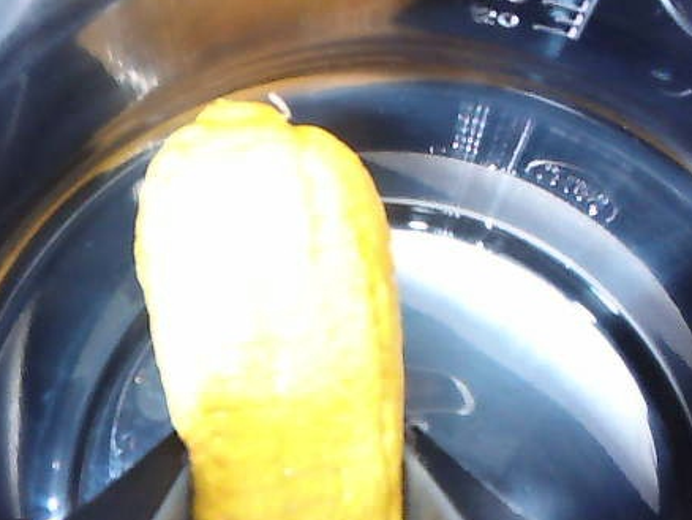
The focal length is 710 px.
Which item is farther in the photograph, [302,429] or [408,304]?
[408,304]

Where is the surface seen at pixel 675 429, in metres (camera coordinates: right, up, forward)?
(0.073, -0.038, 0.162)

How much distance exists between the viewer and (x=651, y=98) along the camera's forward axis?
0.13 meters

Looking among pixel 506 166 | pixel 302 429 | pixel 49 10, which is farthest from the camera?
pixel 506 166

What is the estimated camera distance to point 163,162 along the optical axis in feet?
0.35

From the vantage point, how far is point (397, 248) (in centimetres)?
17.7

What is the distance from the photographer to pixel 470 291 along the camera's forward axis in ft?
0.58

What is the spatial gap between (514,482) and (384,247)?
0.09 meters

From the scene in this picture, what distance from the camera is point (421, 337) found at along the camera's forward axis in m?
0.18

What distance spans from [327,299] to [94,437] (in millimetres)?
103

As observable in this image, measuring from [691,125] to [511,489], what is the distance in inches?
3.50

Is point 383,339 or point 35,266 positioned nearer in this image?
point 383,339

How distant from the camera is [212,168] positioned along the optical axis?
0.10 m

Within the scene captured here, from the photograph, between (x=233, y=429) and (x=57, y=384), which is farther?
(x=57, y=384)

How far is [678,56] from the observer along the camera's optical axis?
11.8 cm

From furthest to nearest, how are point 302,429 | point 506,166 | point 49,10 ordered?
point 506,166, point 49,10, point 302,429

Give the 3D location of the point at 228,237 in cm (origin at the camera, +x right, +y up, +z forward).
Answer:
(-1.7, 0.3, 10.1)

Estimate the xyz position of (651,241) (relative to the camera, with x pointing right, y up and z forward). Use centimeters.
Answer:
(6.3, 0.4, 15.3)

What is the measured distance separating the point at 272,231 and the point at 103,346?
0.09 metres

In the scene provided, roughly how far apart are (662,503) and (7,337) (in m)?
0.16

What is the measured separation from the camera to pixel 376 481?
103 millimetres

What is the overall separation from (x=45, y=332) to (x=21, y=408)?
19 mm

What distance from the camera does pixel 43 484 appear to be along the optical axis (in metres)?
0.17
